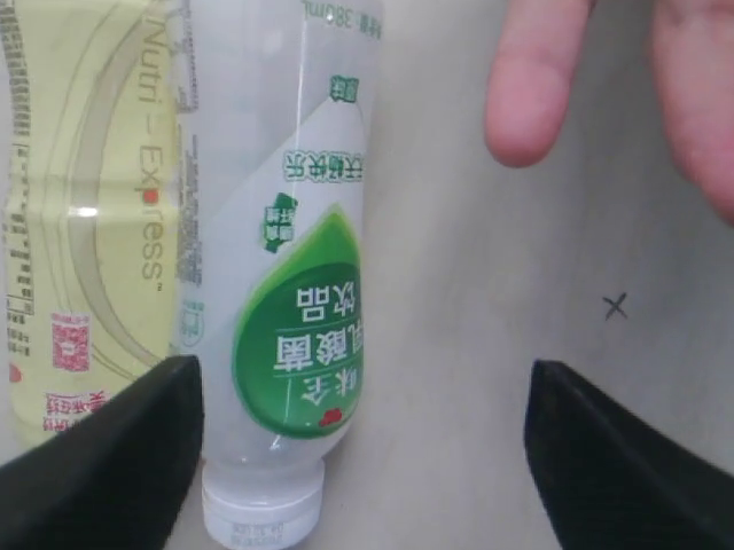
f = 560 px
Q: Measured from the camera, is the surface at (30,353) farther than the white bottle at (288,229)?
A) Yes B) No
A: A
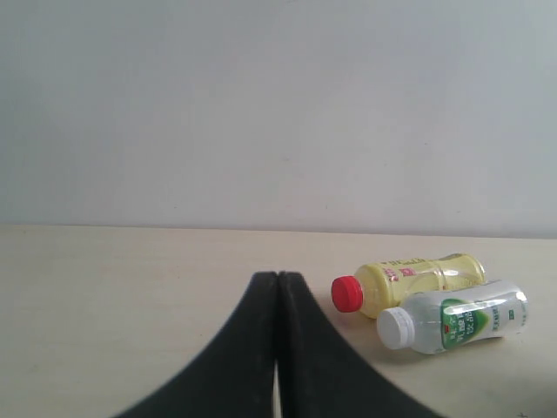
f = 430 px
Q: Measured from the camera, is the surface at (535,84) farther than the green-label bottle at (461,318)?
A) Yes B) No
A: A
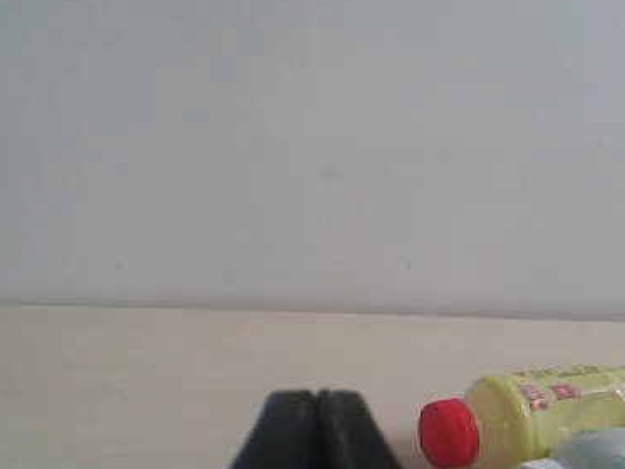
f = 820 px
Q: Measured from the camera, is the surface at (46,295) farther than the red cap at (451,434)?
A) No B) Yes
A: B
